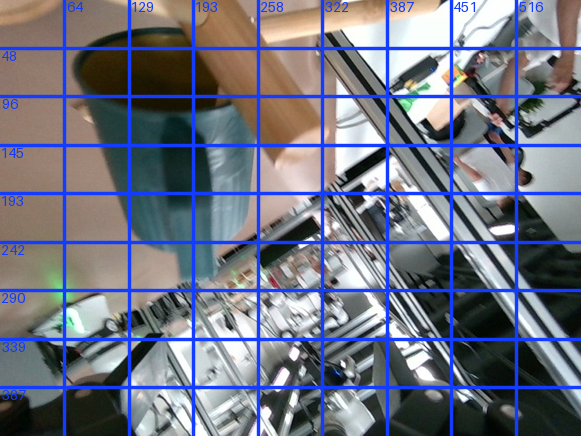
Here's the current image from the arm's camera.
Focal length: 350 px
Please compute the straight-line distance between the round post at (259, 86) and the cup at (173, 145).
around 4.1 centimeters
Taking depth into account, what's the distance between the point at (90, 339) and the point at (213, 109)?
around 118.8 centimeters
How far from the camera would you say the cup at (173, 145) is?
around 13.5 centimeters
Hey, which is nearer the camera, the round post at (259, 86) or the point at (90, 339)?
the round post at (259, 86)
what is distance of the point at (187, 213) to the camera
around 14.4 centimeters
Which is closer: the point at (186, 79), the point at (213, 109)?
the point at (213, 109)
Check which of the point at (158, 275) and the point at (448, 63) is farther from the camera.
the point at (158, 275)
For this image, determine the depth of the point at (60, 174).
around 52.4 centimeters
